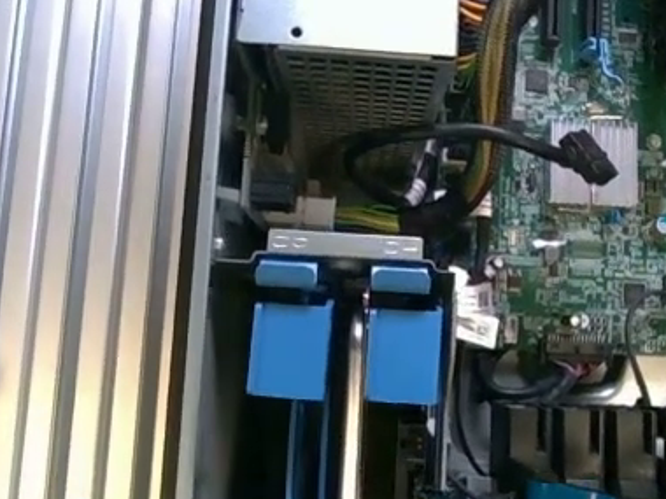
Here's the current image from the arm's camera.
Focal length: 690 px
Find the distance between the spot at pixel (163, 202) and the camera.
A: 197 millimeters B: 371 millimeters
B

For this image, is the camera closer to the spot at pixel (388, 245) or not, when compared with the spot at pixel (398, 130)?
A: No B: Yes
B

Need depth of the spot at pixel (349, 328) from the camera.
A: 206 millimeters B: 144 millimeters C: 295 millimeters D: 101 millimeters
A

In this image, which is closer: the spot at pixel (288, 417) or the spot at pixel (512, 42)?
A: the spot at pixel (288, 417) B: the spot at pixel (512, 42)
A

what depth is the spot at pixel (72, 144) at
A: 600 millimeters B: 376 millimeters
B

